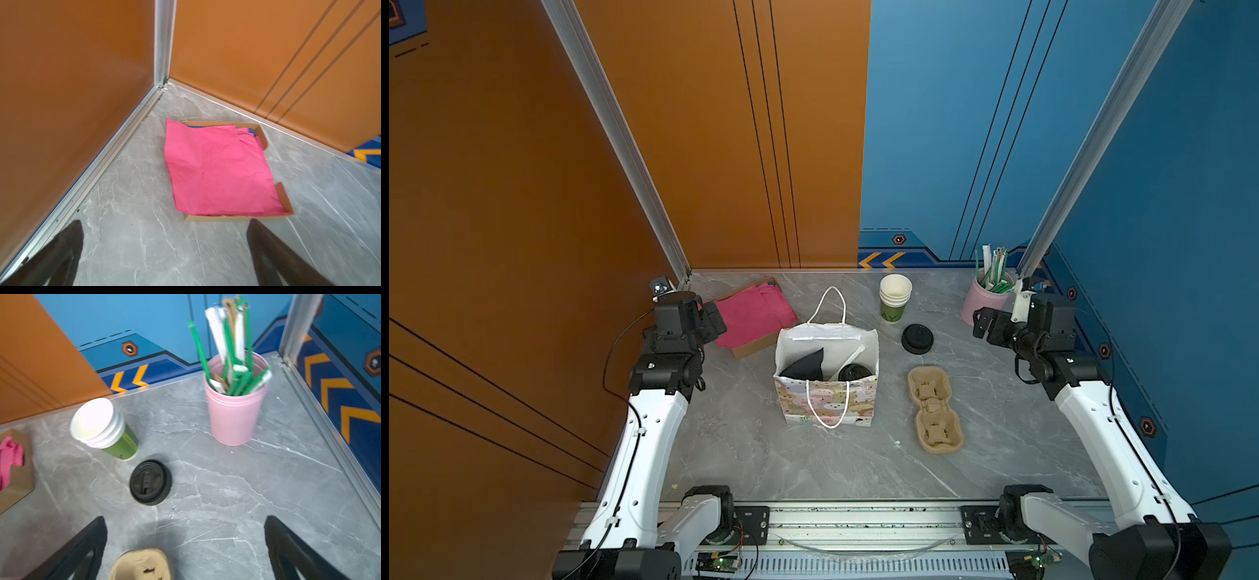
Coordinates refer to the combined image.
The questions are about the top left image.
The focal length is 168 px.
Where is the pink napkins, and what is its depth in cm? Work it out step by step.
Location: (217, 167)
Endpoints: (228, 122), (229, 221)
Apparent span = √((229 - 228)² + (221 - 122)²) = 99 px
Real span ≈ 22.2 cm
Distance = focal length · real span / apparent span = 168 · 22.2 / 99 = 37.7 cm
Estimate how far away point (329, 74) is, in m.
0.392
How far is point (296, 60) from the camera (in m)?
0.403
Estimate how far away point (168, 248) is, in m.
0.326
